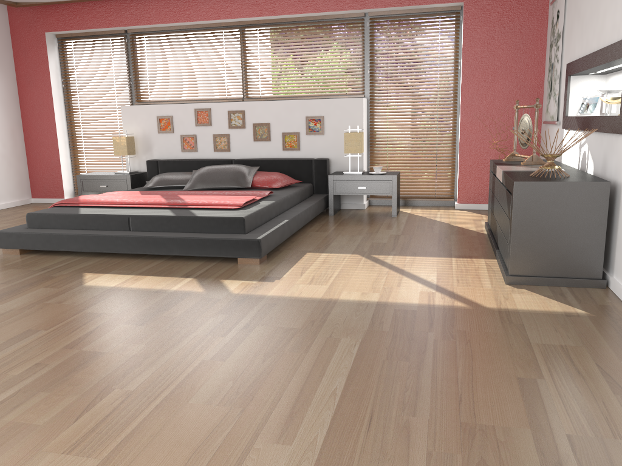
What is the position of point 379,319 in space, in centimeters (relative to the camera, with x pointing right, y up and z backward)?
(34, -43, -267)

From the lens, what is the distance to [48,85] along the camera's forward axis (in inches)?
263

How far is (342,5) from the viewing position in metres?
5.67

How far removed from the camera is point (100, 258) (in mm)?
4039

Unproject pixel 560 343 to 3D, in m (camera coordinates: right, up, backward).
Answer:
(1.08, -0.48, -2.34)

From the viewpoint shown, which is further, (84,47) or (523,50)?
(84,47)

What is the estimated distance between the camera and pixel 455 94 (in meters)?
5.78

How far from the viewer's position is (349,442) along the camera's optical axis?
5.44 ft

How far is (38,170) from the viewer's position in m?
6.97

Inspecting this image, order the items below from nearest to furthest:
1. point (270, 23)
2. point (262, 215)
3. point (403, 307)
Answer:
1. point (403, 307)
2. point (262, 215)
3. point (270, 23)

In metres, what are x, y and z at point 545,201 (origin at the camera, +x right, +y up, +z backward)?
(1.33, 0.18, -3.05)

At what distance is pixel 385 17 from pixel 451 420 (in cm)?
498

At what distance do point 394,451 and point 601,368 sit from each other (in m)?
1.02

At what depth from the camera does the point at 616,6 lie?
314 centimetres

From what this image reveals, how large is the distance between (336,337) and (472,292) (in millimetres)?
998

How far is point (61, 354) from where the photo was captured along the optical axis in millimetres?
2345

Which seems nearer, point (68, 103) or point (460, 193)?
point (460, 193)

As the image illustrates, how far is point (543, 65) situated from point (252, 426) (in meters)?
4.93

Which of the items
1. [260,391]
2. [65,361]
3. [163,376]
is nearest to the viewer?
[260,391]

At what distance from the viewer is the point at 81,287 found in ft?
10.8

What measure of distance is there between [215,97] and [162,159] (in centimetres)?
98

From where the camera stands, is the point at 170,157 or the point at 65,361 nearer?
the point at 65,361

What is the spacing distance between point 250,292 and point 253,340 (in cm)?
72
